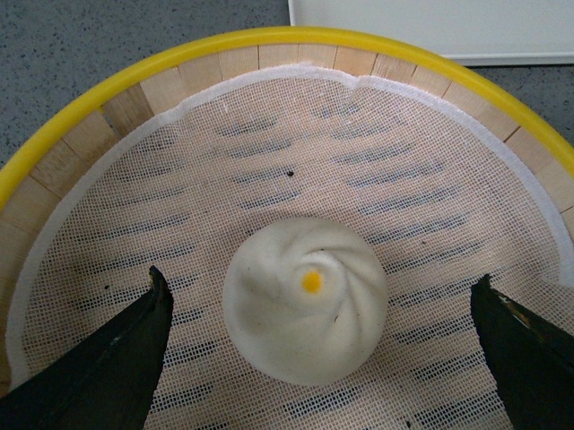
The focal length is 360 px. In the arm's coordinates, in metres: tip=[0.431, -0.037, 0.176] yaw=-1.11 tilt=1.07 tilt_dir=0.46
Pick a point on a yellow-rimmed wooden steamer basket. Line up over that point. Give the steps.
Yellow-rimmed wooden steamer basket: at (393, 394)
Where the gripper would land: (317, 297)
Offset right in the image ≈ 0.031 m
Offset up in the image ≈ -0.021 m
Image right, in the arm's axes = (cos(yaw), sin(yaw)) = (cos(-1.11), sin(-1.11)) = (0.445, -0.896)
Image up, in the arm's axes = (-sin(yaw), cos(yaw)) = (0.896, 0.445)
Move = offset right × image right + offset up × image up = 0.031 × (0.445, -0.896) + (-0.021) × (0.896, 0.445) = (-0.005, -0.037) m
Goal = tip + move = (0.431, -0.037) + (-0.005, -0.037) = (0.426, -0.074) m
Distance to move = √((-0.005)² + (-0.037)²) = 0.037 m
Lined up before the move (within 0.02 m)? 0.037 ≥ 0.02, so no
